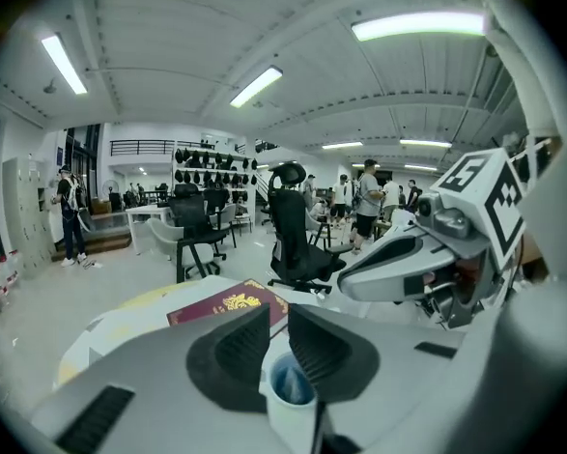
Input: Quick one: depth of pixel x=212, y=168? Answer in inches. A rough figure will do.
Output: Estimated at 117 in.
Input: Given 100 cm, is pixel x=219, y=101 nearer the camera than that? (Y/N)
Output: N
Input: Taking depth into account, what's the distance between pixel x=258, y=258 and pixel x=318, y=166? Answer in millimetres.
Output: It's about 4135 mm.
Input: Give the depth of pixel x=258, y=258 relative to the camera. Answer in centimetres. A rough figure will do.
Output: Depth: 219 cm.
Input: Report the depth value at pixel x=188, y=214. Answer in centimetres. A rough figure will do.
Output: Its depth is about 176 cm.
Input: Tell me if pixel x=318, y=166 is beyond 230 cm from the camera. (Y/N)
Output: Y
